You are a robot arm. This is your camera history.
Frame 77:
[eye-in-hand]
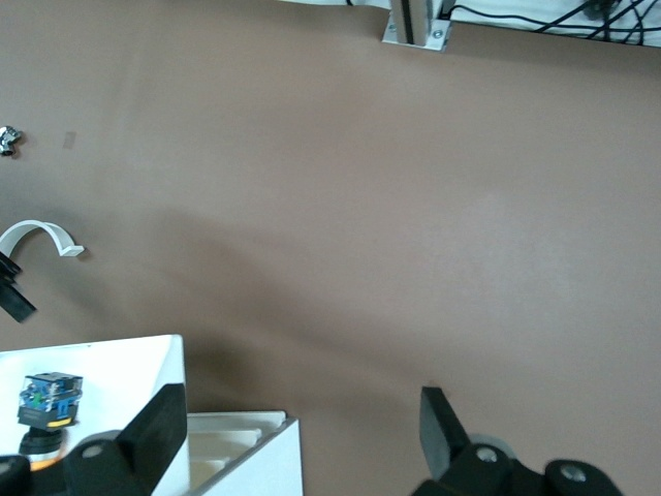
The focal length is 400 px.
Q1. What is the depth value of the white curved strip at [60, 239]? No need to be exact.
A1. Close to 63 cm.

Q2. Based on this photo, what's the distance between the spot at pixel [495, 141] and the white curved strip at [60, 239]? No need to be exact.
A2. About 66 cm apart.

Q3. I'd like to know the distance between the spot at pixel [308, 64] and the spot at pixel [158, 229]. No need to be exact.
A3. Straight line: 33 cm.

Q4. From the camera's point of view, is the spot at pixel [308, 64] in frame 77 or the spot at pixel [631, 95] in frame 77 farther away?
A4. The more distant is the spot at pixel [308, 64] in frame 77.

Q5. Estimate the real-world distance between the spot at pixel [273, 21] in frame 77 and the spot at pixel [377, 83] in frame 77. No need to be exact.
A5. ~19 cm

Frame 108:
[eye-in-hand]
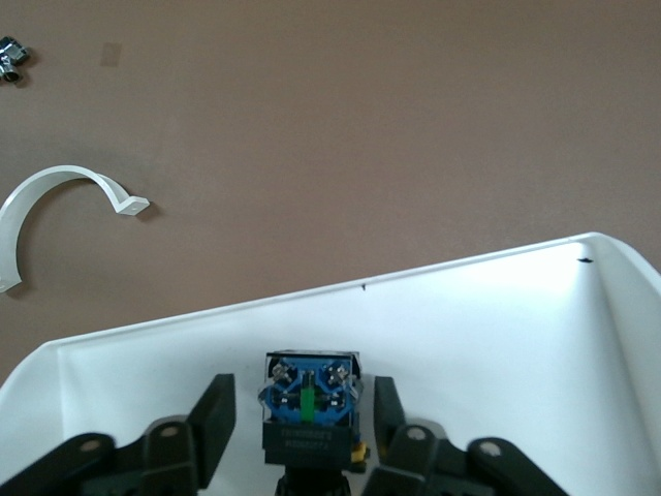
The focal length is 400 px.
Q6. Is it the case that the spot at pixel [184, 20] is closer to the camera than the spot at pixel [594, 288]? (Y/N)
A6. N

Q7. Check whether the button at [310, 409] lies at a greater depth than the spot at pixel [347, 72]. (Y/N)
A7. N

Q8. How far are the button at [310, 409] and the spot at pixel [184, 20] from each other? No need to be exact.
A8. 48 cm or so.

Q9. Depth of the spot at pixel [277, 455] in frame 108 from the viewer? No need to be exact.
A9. Roughly 14 cm.

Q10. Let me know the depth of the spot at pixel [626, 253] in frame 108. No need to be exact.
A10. 15 cm from the camera.

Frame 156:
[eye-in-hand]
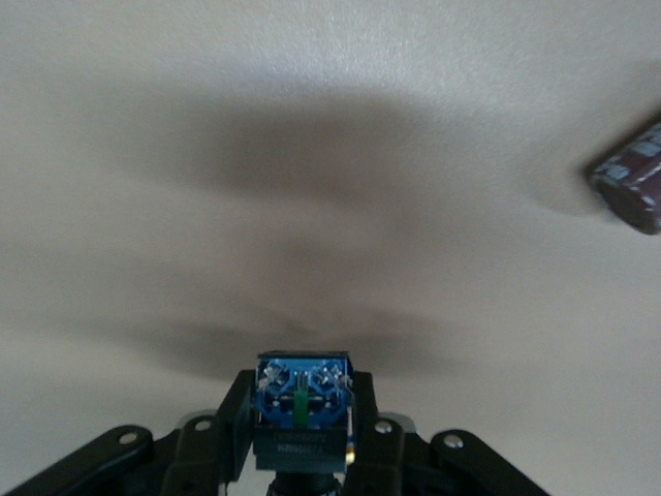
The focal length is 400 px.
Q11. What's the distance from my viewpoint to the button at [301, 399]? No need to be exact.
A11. It's 14 cm away.

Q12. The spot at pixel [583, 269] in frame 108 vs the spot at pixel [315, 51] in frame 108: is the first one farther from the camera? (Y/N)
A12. N

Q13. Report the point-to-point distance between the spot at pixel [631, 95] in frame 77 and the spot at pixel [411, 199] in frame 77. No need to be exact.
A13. About 27 cm apart.

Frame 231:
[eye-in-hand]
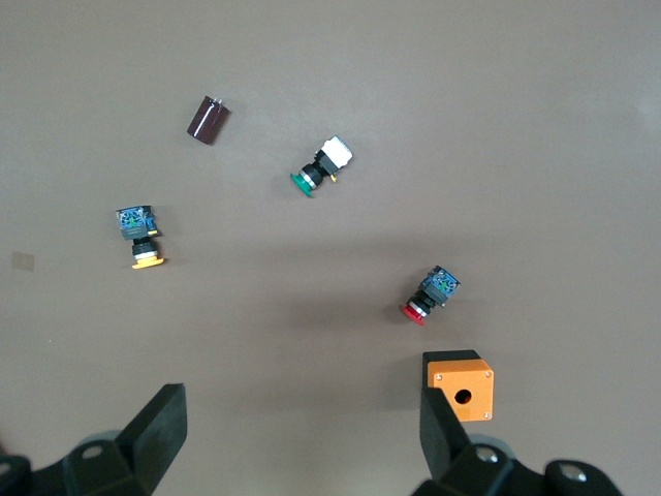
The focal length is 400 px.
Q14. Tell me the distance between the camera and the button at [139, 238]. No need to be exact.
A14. Close to 51 cm.

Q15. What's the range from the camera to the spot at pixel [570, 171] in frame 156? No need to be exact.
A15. That's 15 cm.

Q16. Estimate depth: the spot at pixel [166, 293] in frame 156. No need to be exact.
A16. Its depth is about 17 cm.

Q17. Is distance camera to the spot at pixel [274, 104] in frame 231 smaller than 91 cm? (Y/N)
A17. Y

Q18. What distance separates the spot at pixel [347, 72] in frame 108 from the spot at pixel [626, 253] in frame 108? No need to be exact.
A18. About 34 cm, straight-line.

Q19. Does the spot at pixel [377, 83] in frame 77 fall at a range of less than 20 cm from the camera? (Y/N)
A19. N

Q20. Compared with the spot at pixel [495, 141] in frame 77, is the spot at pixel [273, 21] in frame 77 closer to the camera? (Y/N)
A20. N

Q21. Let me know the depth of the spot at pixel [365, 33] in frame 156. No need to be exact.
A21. Close to 14 cm.

